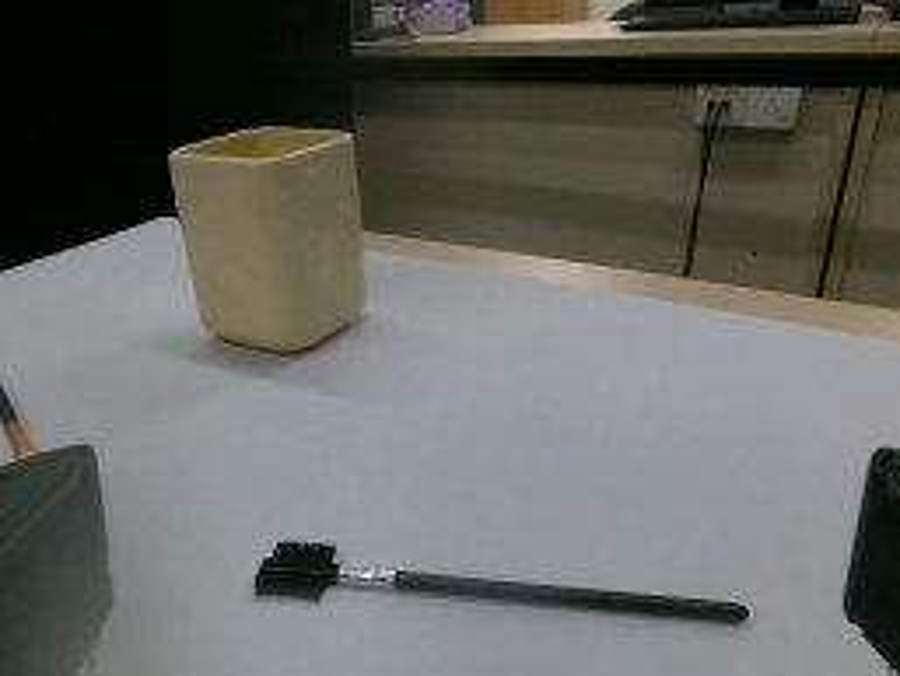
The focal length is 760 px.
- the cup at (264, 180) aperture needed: 0.098 meters
